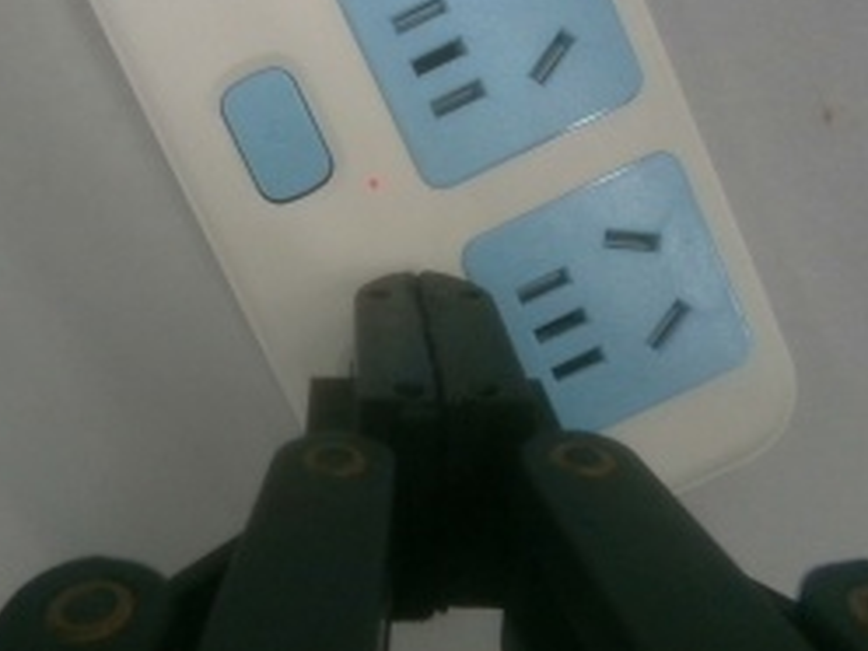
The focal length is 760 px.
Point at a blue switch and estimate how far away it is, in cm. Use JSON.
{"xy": [271, 117], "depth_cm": 10.7}
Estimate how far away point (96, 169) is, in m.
0.14
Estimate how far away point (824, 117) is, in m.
0.14
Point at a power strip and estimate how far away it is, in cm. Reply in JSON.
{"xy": [379, 22], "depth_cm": 10.5}
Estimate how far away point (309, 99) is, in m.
0.11
